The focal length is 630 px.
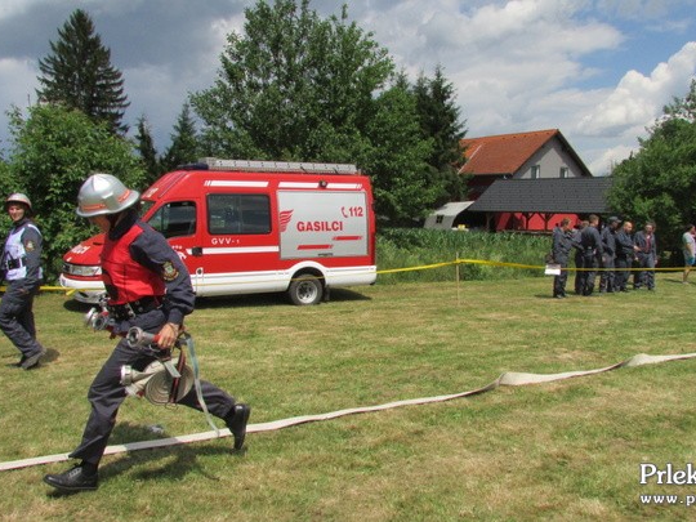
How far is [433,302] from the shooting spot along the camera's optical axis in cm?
1320

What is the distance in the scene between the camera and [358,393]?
6171 mm

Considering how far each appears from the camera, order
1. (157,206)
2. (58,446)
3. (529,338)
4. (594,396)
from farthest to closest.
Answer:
1. (157,206)
2. (529,338)
3. (594,396)
4. (58,446)

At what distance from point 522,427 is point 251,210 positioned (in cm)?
779

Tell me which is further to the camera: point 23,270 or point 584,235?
point 584,235

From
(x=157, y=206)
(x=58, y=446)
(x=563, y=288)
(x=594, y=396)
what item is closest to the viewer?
(x=58, y=446)

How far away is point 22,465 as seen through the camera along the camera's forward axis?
4.41 metres

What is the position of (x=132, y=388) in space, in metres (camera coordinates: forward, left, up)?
(4.05, 1.36, -0.81)

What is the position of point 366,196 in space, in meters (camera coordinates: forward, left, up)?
(13.01, -0.39, 1.32)

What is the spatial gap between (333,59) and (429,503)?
29499 millimetres

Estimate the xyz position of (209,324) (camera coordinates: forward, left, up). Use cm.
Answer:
(1035, 225, -102)

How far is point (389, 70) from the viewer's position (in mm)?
32327

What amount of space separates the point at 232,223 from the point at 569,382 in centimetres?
709

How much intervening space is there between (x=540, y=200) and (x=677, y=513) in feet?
137

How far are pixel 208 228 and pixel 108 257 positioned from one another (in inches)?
290

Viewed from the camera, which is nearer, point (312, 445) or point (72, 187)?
point (312, 445)

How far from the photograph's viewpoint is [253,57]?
102 feet

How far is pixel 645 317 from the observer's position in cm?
1100

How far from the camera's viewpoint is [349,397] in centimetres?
604

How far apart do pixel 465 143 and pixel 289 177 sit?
152ft

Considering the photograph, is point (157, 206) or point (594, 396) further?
point (157, 206)

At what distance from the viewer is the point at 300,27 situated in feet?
103

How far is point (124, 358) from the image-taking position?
13.4ft
